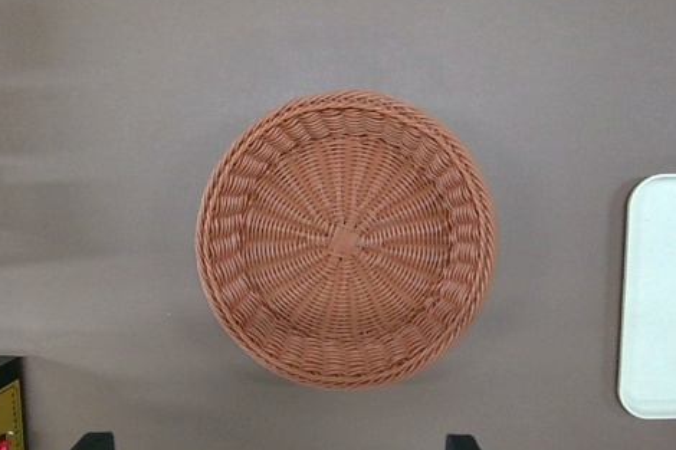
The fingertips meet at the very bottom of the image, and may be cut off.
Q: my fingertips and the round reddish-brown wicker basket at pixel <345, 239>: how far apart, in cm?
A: 43.1 centimetres away.
